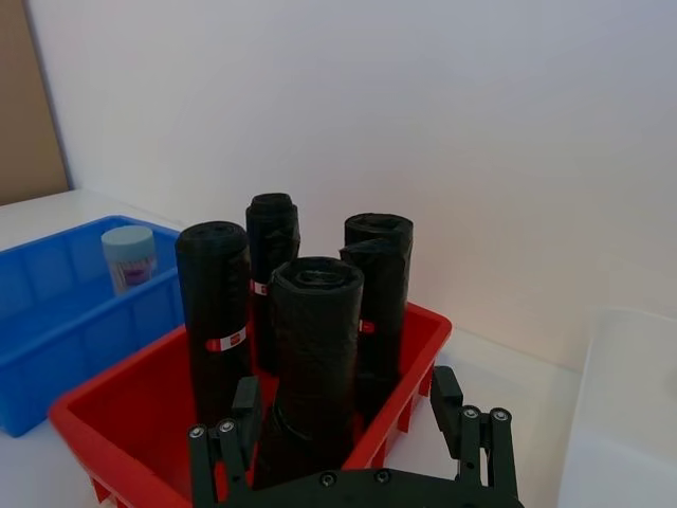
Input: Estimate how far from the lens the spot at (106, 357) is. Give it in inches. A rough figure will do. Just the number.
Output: 14
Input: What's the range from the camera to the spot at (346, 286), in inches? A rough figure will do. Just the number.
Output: 8
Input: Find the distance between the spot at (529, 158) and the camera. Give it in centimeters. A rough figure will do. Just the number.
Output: 36
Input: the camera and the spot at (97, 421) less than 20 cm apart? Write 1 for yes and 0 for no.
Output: 0
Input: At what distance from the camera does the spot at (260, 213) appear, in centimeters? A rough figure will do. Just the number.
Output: 32
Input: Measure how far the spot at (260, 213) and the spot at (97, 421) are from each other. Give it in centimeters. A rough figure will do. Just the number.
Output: 18
